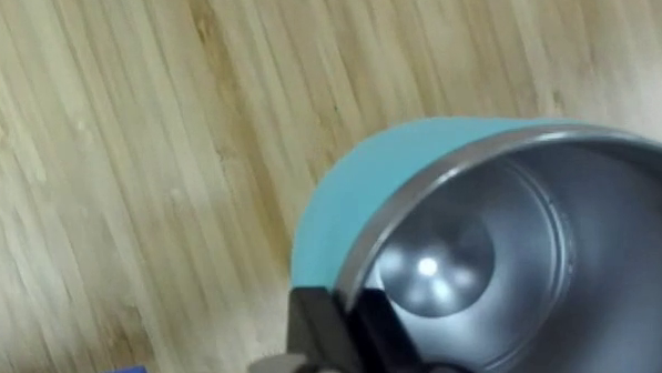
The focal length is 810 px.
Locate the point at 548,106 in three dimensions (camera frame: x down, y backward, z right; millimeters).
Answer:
(-29, -318, 78)

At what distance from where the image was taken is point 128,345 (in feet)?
1.008

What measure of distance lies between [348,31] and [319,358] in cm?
19.1

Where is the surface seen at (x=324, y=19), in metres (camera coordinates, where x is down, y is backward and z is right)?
(-0.061, -0.307, -0.003)

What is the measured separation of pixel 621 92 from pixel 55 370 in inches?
9.32

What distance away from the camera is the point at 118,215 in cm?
30.4

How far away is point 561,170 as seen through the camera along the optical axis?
22.1 centimetres

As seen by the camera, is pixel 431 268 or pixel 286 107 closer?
pixel 431 268

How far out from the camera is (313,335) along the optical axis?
0.481ft

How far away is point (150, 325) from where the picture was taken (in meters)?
0.308

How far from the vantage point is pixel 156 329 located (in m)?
0.308

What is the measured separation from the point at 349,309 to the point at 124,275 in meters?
0.166

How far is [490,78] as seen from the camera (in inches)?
12.40

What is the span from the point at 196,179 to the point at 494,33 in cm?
12.1

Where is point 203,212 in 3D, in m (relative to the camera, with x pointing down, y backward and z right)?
(0.010, -0.307, -0.049)

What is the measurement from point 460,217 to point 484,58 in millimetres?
99

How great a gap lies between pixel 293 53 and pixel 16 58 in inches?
4.09

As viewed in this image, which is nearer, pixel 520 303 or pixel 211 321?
pixel 520 303

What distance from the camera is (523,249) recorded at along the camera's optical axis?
0.233m

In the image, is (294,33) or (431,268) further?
(294,33)

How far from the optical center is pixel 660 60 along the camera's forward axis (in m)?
0.321
